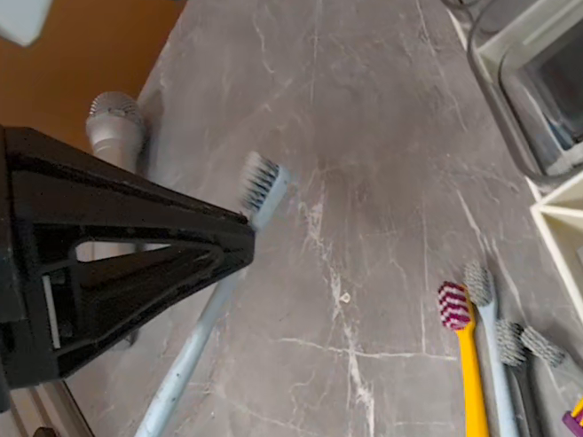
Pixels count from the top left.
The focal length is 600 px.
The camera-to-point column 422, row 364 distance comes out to 30.1 centimeters.
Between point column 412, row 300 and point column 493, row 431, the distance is 8.6 centimeters.
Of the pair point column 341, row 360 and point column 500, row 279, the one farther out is point column 341, row 360.
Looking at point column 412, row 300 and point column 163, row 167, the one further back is point column 163, row 167.
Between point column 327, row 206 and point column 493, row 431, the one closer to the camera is point column 493, row 431.
